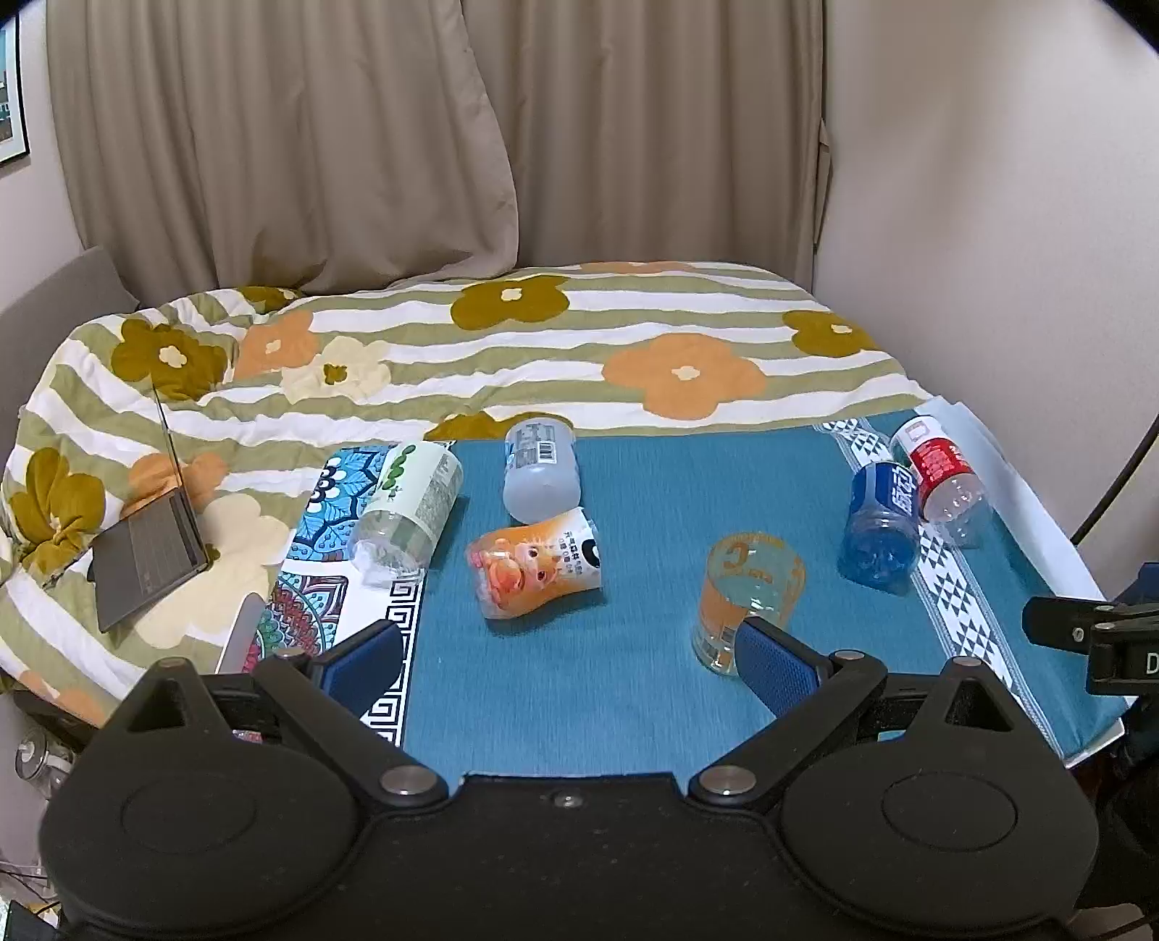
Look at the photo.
distance camera the flower-patterned quilt at (267,380)
A) 194.3 centimetres
B) 101.9 centimetres
B)
I'd like to know the width of the orange cartoon cup at (525,567).
A) 8.2 centimetres
B) 5.2 centimetres
B)
Find which of the laptop at (154,550) and the teal cloth at (593,684) lies farther from the camera.
A) the laptop
B) the teal cloth
A)
Range to the orange cartoon cup at (525,567)?
A) 51.0 centimetres
B) 34.4 centimetres
C) 15.7 centimetres
D) 23.2 centimetres
B)
wondering how long the orange cartoon cup at (525,567) is
A) 5.6 centimetres
B) 18.9 centimetres
C) 8.4 centimetres
D) 12.6 centimetres
C)
